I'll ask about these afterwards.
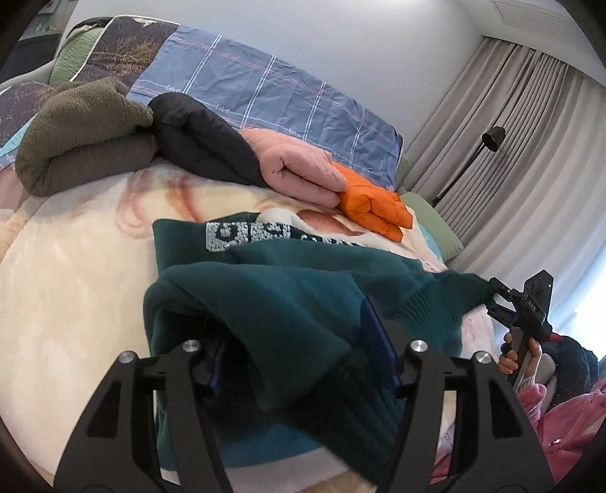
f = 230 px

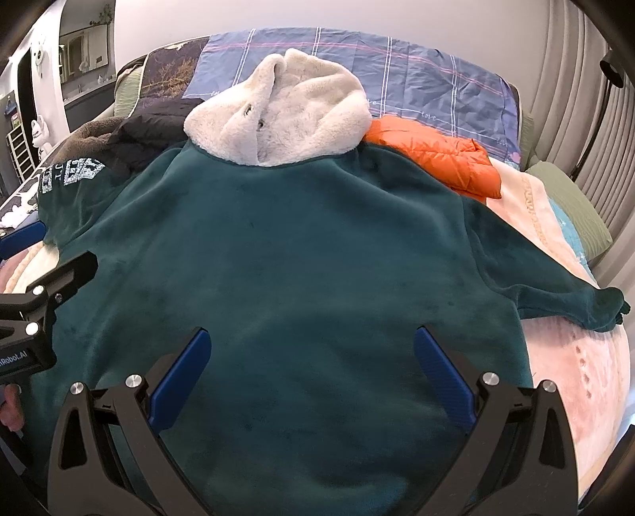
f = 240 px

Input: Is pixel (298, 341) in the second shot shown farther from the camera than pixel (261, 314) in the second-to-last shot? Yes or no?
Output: yes
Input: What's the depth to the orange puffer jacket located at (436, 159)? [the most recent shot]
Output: about 11 inches
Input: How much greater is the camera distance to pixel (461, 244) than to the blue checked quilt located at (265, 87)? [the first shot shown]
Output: about 6 inches
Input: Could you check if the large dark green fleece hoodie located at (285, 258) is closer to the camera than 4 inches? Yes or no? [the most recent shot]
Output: no
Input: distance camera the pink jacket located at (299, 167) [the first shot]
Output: about 18 inches
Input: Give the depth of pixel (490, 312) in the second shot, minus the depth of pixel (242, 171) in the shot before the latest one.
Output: -9 inches
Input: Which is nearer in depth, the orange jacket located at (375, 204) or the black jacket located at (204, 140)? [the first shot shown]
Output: the black jacket
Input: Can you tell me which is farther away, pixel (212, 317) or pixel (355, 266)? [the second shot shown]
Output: pixel (355, 266)
